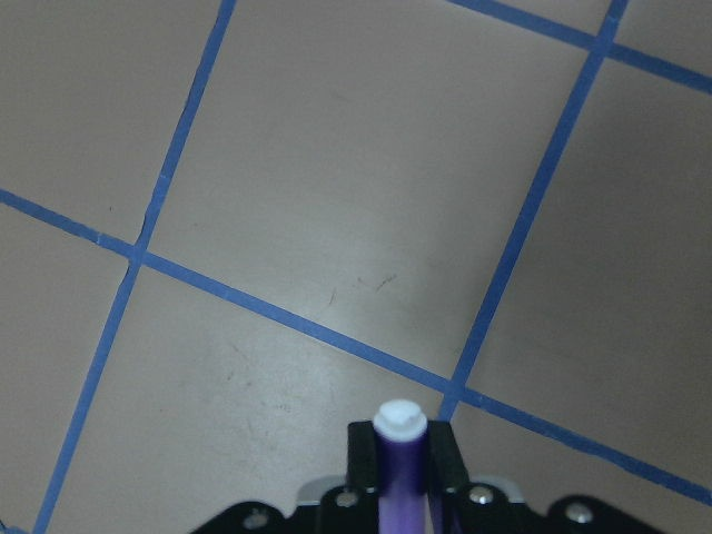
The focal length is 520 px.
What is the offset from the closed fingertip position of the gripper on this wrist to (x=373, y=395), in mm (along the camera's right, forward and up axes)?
(-3, 194, -29)

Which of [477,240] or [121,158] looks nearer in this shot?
[477,240]

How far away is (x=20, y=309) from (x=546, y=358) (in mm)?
378

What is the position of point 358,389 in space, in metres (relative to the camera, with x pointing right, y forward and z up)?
(0.000, 0.355, -0.083)

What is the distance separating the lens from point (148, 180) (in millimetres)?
364

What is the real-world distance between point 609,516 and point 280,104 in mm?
312

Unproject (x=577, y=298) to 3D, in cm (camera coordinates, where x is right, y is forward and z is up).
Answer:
(14.2, 33.5, -1.9)

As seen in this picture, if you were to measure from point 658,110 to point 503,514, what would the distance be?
0.307m

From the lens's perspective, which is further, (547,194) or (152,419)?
(152,419)

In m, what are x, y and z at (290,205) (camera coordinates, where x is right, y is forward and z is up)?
(-0.047, 0.353, 0.044)

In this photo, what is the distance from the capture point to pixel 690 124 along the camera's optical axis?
0.321 metres

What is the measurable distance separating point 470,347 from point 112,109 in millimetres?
299

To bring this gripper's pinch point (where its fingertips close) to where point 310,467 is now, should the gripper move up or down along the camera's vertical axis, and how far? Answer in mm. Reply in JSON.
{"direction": "down", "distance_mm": 82}

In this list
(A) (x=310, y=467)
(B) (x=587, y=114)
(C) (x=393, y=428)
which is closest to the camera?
(C) (x=393, y=428)

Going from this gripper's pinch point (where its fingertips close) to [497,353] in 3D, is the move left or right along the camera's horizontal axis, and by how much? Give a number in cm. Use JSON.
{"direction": "right", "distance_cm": 8.0}

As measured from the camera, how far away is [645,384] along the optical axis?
0.333 m

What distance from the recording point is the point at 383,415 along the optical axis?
15.0 cm

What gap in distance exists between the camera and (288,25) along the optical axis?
346 millimetres

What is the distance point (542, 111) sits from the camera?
33.1 cm

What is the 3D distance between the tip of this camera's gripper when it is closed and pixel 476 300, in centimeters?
19.7

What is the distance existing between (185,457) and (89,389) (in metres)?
0.087

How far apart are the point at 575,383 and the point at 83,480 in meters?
0.359

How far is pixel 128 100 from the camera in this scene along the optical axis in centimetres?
36.2

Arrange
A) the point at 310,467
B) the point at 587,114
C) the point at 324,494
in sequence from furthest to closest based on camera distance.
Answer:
the point at 310,467, the point at 587,114, the point at 324,494

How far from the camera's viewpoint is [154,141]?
362 millimetres

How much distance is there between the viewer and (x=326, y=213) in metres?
0.351

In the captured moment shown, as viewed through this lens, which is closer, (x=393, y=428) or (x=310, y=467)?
(x=393, y=428)
